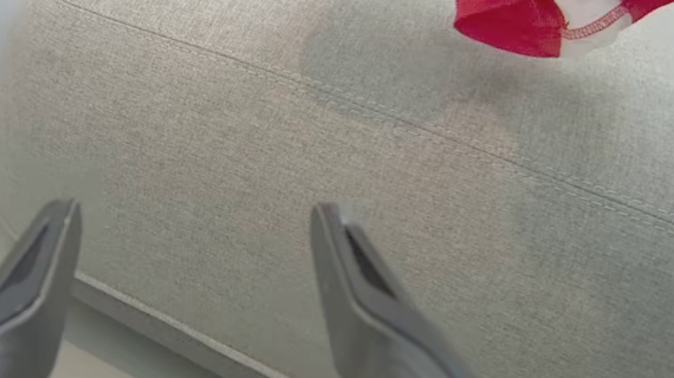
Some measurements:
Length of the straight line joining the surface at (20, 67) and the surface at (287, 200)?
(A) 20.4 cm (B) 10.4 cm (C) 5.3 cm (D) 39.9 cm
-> (A)
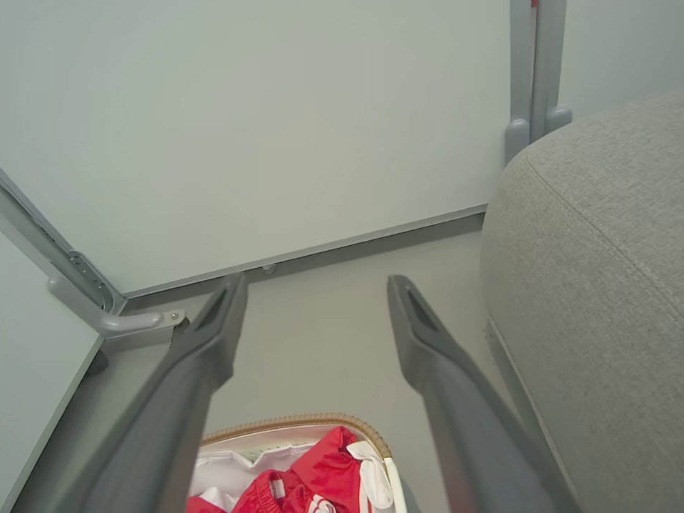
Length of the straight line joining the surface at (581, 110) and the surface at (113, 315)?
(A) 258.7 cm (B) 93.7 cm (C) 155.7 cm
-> (B)
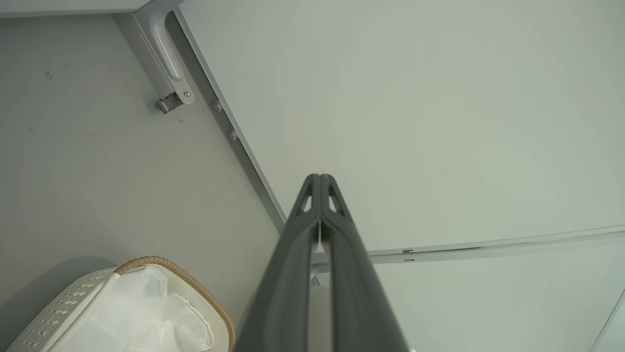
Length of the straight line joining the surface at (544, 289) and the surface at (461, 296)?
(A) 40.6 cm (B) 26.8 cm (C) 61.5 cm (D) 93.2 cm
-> (B)
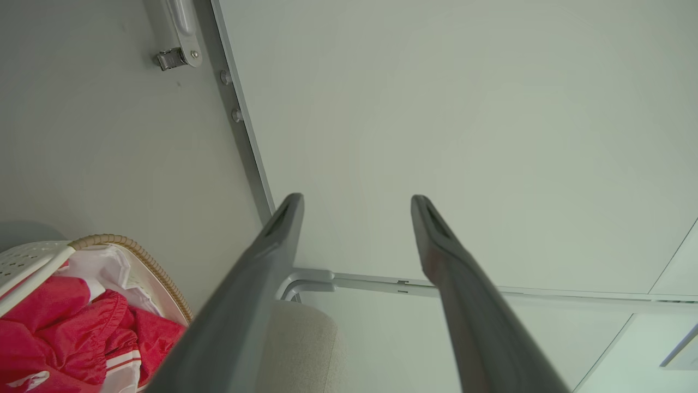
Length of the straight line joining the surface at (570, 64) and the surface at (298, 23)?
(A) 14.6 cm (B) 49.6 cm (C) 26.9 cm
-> (B)
